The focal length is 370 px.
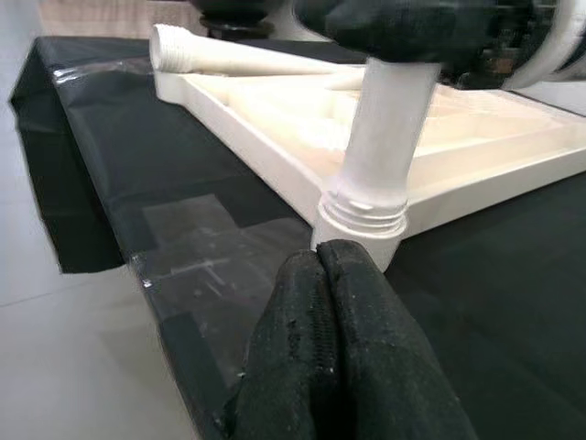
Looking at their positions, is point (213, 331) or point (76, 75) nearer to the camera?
point (213, 331)

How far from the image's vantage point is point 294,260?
0.084 metres

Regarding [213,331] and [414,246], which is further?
[414,246]

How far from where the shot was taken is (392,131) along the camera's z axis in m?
0.178

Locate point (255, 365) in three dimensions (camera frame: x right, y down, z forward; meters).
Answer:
(-0.007, 0.025, 0.062)

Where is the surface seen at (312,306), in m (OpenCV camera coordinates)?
(0.003, 0.016, 0.068)

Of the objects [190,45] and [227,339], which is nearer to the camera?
[227,339]

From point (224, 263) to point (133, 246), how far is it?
0.060m

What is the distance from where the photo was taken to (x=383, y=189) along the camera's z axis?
7.70 inches

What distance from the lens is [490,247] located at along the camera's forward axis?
0.270m

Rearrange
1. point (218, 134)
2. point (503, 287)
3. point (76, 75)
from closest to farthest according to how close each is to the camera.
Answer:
point (503, 287), point (218, 134), point (76, 75)

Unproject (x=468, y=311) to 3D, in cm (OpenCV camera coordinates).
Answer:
(10.1, 5.5, 21.7)

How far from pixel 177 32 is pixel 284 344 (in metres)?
0.408

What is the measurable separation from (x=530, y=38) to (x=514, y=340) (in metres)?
0.155

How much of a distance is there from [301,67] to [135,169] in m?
0.243

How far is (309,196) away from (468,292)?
0.119 m

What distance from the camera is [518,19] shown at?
16.1 cm

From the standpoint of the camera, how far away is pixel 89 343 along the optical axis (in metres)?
0.866

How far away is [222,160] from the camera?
327 mm

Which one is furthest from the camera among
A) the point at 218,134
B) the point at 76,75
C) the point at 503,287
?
the point at 76,75

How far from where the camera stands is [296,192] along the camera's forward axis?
0.271 meters

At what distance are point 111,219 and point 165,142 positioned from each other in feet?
0.370

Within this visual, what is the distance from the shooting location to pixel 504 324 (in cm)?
21.3
